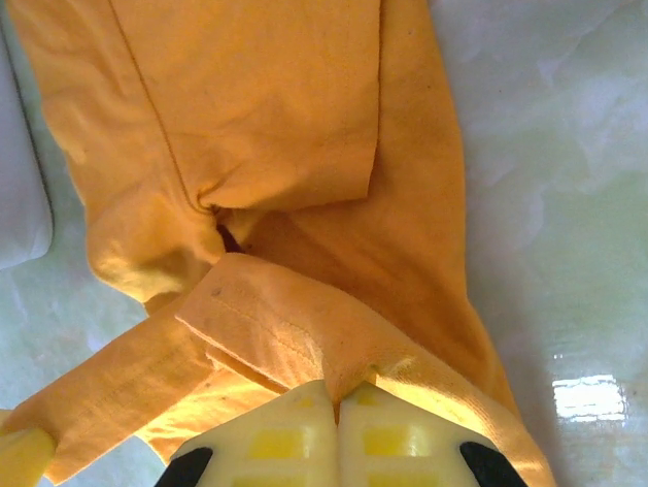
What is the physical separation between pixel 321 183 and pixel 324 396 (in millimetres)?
97

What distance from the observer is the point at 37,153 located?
0.898ft

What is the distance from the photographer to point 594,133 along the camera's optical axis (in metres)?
0.129

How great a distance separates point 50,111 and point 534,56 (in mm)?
241

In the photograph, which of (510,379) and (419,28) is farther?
(510,379)

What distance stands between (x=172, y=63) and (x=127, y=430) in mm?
169

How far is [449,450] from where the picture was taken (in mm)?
61

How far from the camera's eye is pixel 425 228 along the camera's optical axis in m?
0.157

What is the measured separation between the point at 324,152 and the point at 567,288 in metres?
0.105

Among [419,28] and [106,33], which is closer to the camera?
[419,28]

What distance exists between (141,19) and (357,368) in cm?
18.8

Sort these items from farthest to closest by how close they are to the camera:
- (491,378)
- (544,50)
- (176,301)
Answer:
1. (176,301)
2. (491,378)
3. (544,50)

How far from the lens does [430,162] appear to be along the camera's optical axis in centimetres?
15.2

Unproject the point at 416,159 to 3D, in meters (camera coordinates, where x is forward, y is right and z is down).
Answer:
(0.153, 0.036, -0.032)

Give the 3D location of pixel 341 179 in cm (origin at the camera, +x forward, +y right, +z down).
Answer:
(15.9, 0.7, -2.6)

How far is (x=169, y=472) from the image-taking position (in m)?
0.058

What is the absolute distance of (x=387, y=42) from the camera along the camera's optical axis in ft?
0.479

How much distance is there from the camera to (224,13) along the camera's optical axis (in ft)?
0.548

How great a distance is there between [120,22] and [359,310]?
0.600ft

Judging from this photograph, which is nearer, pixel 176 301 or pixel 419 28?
pixel 419 28

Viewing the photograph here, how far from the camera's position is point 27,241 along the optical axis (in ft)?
0.918

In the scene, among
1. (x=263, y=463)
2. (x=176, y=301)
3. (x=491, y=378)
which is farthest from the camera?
(x=176, y=301)

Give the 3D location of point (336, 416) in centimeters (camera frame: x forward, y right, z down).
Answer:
(7.3, 0.2, 3.1)
